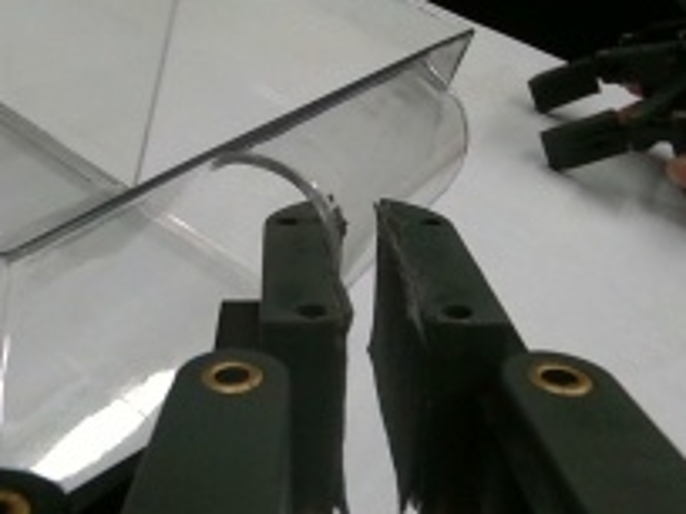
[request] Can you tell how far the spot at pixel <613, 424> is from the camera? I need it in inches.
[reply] About 2.6 in from the camera.
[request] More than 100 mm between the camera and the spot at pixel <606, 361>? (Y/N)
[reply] Y
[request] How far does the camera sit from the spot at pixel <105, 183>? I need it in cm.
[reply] The spot at pixel <105, 183> sits about 26.5 cm away.
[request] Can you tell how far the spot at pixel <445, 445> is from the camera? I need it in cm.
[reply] Approximately 8.2 cm.
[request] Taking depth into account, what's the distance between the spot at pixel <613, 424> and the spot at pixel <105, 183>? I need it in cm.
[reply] Around 23.1 cm.
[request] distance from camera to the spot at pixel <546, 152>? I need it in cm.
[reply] About 39.8 cm from the camera.
